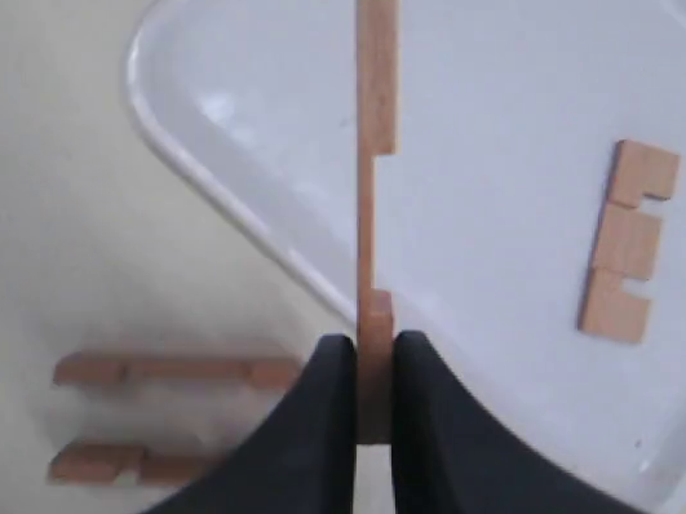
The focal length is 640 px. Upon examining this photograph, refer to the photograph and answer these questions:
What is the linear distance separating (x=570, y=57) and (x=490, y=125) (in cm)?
4.6

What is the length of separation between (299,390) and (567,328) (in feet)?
0.60

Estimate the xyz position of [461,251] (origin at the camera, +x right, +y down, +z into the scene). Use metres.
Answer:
(0.046, -0.002, 0.245)

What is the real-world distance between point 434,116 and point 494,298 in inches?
2.92

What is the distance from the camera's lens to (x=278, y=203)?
0.23 meters

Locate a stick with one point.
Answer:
[366,184]

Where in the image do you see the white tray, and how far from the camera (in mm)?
(518, 65), 253 mm

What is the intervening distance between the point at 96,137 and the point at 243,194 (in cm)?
5.3

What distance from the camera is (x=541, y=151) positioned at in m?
0.25

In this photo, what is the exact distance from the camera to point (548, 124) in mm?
255

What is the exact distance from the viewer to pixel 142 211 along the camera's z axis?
0.723 ft

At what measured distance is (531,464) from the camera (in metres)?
0.07

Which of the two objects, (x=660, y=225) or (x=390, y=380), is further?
(x=660, y=225)

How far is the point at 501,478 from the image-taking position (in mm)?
69

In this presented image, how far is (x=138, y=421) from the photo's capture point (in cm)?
21.9

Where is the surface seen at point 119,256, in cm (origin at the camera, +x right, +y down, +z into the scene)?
(-7.6, 0.0, 21.9)

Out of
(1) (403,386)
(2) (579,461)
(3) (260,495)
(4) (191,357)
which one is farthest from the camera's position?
(2) (579,461)

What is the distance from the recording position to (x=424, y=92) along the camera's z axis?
0.24 meters

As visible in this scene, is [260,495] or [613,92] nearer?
[260,495]
